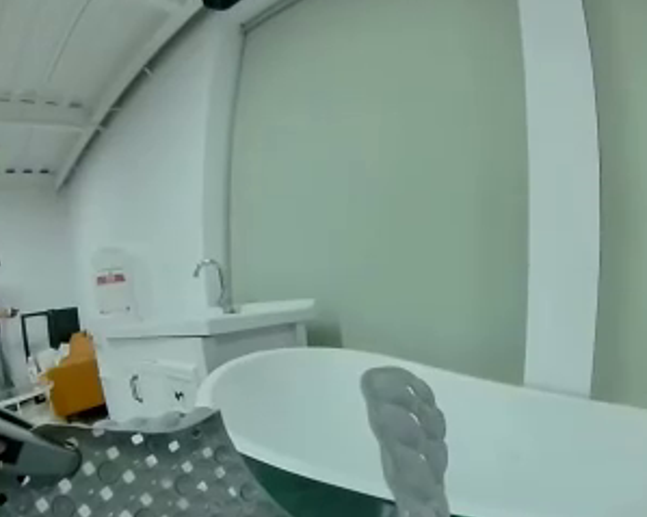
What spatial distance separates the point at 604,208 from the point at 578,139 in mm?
241

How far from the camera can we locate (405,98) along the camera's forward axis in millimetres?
1382

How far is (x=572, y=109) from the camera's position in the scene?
2.737 ft

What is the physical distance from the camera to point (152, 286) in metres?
2.379

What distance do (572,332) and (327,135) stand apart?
135.3 centimetres

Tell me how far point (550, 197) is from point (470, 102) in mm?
550

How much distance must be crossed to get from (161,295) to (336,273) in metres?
1.393

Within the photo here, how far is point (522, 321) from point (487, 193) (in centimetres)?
48.3

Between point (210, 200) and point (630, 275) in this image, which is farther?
point (210, 200)

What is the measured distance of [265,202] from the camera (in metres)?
1.867

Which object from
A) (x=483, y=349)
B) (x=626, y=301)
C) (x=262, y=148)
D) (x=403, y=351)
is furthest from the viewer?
(x=262, y=148)

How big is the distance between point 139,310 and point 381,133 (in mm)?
2159

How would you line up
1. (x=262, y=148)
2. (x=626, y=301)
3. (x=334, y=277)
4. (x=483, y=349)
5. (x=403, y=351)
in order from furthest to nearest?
(x=262, y=148)
(x=334, y=277)
(x=403, y=351)
(x=483, y=349)
(x=626, y=301)

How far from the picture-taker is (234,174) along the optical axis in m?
2.067

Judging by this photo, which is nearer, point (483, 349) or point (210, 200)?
point (483, 349)

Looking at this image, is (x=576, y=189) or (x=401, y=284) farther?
(x=401, y=284)

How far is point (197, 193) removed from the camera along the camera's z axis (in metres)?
2.002

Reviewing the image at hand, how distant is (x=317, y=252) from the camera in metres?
1.607

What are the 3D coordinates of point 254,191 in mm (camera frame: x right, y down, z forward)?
(-376, -365, 1931)

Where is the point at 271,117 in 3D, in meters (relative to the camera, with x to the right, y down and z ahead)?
(-0.299, -0.760, 1.907)

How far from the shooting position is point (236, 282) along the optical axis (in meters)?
1.985

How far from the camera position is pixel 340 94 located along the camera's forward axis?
5.282 feet

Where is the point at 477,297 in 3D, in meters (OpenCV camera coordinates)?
(0.546, 0.120, 1.101)
